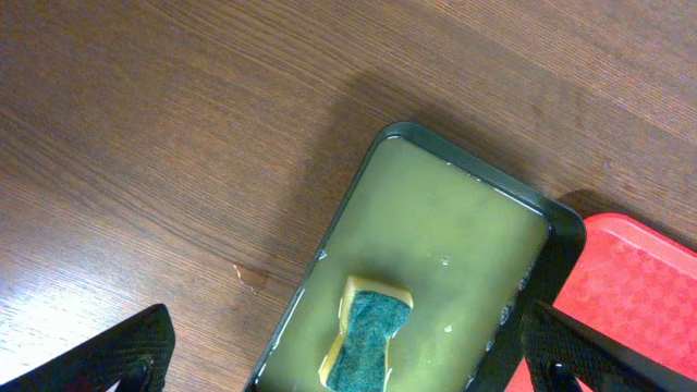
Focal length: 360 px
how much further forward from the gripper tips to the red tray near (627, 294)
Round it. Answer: 7 in
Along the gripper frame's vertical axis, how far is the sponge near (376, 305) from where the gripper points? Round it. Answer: down 5 in
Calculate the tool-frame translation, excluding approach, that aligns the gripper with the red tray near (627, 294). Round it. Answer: right 10 in / down 6 in
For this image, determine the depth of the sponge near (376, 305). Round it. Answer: 11 in
